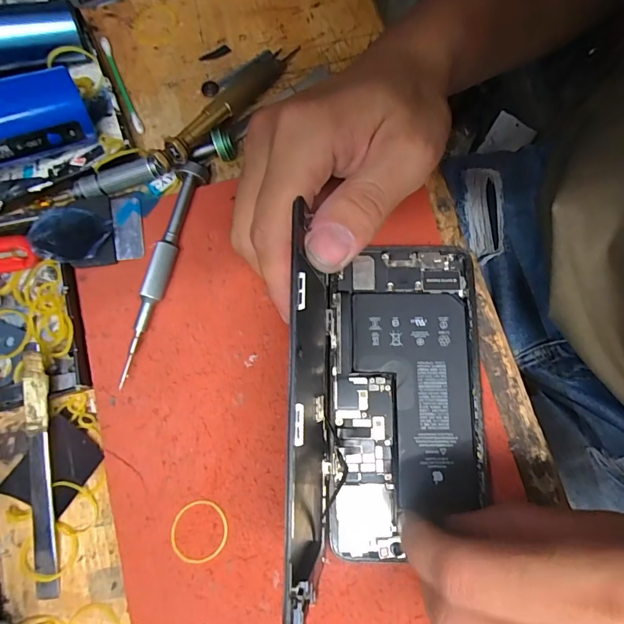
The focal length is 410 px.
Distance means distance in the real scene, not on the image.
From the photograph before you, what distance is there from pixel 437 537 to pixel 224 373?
12.7 centimetres

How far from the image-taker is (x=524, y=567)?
0.424 feet

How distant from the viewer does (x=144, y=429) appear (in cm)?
21.8

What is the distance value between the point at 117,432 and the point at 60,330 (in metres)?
0.065

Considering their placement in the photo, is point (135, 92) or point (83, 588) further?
point (135, 92)

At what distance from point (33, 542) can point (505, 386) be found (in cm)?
25.9

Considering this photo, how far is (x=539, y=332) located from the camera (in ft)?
1.245

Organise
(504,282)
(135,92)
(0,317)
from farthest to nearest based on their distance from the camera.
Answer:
(504,282)
(135,92)
(0,317)

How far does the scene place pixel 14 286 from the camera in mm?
234

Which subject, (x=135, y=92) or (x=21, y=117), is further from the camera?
(x=135, y=92)

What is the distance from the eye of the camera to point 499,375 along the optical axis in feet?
0.729

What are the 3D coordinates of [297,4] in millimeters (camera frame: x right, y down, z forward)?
(-10, -197, 265)

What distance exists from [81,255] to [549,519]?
258mm

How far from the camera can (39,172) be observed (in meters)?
0.249

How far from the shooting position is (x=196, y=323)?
227mm

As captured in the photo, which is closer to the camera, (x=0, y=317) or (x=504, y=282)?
(x=0, y=317)

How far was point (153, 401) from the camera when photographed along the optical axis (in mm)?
220

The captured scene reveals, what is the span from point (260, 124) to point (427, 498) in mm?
189

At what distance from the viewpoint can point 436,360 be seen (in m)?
0.214

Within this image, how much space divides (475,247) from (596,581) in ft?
1.090

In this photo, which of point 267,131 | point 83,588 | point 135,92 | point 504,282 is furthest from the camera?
point 504,282

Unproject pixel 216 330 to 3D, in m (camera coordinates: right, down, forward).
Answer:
(-0.052, 0.010, 0.227)

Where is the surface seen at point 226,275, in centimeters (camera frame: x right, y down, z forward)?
(-4.8, -2.0, 23.2)
